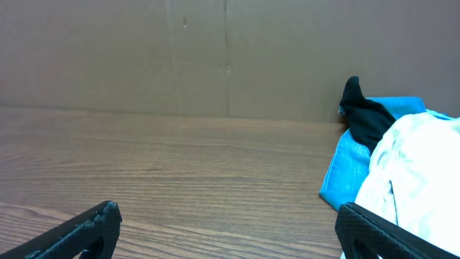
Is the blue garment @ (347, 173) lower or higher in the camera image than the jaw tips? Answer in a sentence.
In the camera image, the blue garment @ (347, 173) appears higher than the jaw tips.
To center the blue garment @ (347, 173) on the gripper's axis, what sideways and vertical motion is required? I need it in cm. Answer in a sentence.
The gripper should go 20.4 cm to the right and 16.4 cm down.
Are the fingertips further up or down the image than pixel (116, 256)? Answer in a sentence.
The fingertips are further up in the image.
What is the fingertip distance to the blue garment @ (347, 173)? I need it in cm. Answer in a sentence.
The distance from the fingertips to the blue garment @ (347, 173) is 37.1 cm.
